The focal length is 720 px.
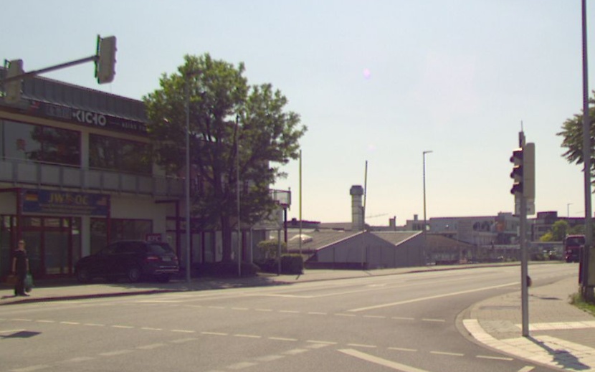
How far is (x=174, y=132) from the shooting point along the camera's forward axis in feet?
116

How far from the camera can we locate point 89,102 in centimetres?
3575

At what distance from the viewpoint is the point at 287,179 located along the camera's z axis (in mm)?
38693

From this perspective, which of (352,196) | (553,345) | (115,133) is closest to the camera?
(553,345)

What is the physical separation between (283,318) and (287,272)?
25.8m

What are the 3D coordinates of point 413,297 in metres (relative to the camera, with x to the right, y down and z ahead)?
(3.43, 3.17, 20.63)

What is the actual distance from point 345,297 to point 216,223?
16.6 meters

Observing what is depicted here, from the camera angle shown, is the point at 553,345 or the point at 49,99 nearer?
the point at 553,345

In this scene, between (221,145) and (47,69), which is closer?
(47,69)

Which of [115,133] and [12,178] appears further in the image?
[115,133]

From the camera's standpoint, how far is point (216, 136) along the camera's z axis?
38454mm

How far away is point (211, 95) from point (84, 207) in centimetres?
878

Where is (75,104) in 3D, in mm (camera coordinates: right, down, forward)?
(-10250, -3680, 34901)

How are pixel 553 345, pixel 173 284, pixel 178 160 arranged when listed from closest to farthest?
1. pixel 553 345
2. pixel 173 284
3. pixel 178 160

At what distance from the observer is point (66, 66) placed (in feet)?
55.8

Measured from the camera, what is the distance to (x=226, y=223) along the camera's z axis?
37.8 m

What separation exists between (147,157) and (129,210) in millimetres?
3389

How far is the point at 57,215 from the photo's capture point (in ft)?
111

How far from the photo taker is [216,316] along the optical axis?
1493cm

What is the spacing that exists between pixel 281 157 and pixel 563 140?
14669mm

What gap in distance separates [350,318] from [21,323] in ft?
20.4

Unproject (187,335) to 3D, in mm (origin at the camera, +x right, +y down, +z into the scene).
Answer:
(-1758, 2354, 11734)

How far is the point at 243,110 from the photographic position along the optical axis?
39257 millimetres
